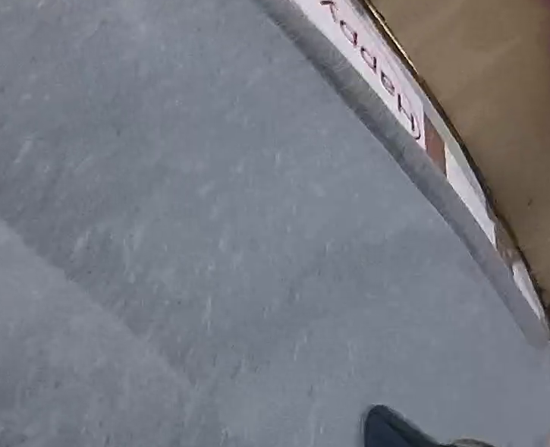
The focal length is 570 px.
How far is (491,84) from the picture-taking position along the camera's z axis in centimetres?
55.6

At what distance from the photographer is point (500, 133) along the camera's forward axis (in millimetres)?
600

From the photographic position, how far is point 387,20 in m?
0.52

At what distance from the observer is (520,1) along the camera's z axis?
1.571ft

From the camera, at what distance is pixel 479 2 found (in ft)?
1.61

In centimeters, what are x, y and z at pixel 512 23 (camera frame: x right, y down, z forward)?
(23.5, -20.0, 49.8)

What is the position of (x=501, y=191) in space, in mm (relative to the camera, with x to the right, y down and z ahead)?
(279, -44, 661)

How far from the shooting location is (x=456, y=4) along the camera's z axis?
49.8cm

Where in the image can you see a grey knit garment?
(25, 132)

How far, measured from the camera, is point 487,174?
25.38 inches

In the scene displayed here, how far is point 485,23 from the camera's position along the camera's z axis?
1.664ft
